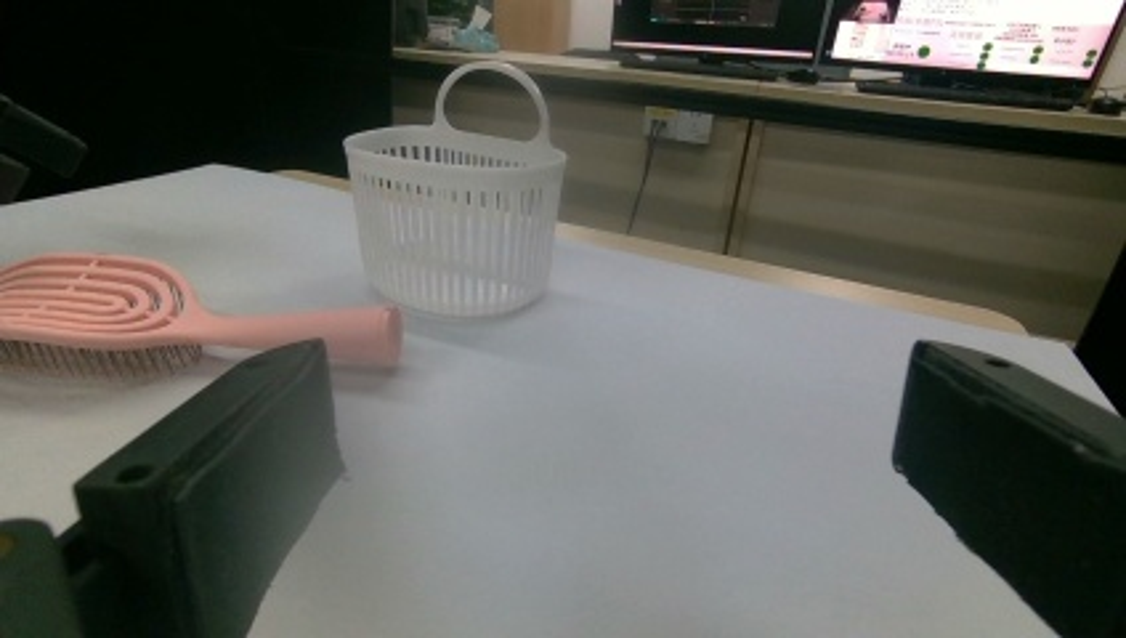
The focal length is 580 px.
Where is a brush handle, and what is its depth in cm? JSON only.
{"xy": [362, 330], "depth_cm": 27.7}
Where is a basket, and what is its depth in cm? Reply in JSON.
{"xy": [455, 190], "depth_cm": 31.3}
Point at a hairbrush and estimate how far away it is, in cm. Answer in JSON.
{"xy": [104, 312], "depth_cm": 27.5}
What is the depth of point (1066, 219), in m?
1.24
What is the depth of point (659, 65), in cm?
166.9
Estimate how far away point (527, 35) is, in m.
2.23
